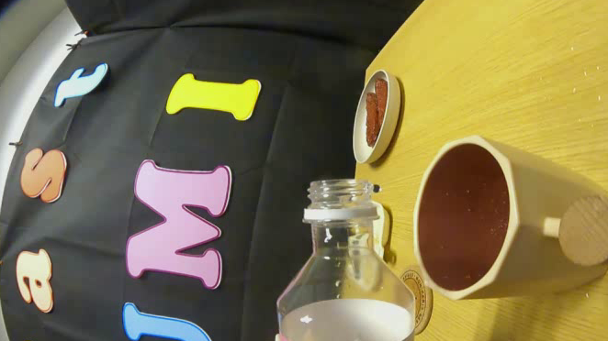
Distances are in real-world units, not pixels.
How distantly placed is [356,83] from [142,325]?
1035 millimetres

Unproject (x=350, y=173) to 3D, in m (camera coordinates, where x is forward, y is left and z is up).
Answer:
(0.816, -0.125, -0.009)

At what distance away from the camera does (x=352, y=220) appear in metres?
0.112

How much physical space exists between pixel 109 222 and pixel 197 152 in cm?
34.1

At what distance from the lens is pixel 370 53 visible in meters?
0.993

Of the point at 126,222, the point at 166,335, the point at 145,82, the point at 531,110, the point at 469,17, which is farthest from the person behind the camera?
the point at 145,82

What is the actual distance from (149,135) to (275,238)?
52.0 centimetres

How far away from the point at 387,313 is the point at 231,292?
0.689 metres

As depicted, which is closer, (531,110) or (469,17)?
(531,110)

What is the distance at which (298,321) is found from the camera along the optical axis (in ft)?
0.325

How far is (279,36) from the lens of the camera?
984mm

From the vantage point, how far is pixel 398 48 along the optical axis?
0.607 m

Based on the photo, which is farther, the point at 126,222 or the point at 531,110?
the point at 126,222

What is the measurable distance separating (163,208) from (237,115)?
1.162 ft

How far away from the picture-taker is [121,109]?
33.26 inches

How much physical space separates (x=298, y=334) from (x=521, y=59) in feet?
1.029

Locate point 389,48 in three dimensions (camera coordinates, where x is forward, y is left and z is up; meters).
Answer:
(0.666, -0.190, 0.356)

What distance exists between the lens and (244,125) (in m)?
0.842

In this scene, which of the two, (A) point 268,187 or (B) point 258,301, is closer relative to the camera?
(B) point 258,301

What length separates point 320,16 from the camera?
0.923 metres

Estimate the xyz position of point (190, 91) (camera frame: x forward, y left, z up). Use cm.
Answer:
(87.4, 35.8, 29.8)

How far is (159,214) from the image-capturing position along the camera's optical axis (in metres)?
0.735

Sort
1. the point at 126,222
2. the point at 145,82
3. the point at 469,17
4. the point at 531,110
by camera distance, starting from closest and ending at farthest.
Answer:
the point at 531,110 → the point at 469,17 → the point at 126,222 → the point at 145,82
